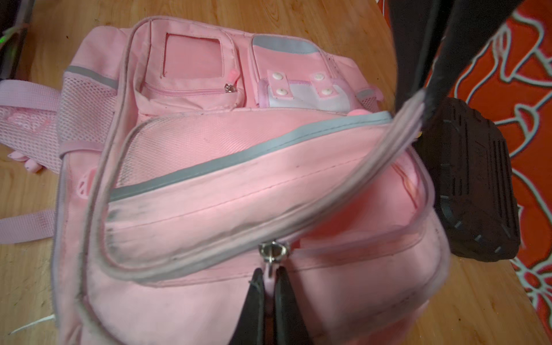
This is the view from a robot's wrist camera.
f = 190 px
1. What's the camera depth reading for the point at (450, 157)?
29.5 centimeters
2. For this image, determine the depth of the point at (409, 39).
7.7 centimeters
3. From the camera's point of view, which is nearer: the point at (473, 278) or the point at (107, 67)?
the point at (107, 67)
4. How much distance separates the camera from the point at (466, 319)?
28.2 centimeters
5. What is the distance between the camera and the point at (418, 85)?
8.7 centimeters
